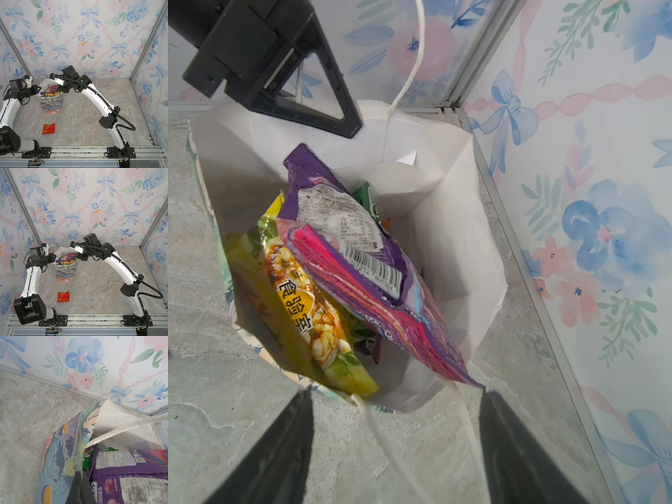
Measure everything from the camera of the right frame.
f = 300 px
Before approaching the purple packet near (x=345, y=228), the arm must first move 2.8 cm left and 1.3 cm up.
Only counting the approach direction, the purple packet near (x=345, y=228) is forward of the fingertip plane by 9.6 cm.
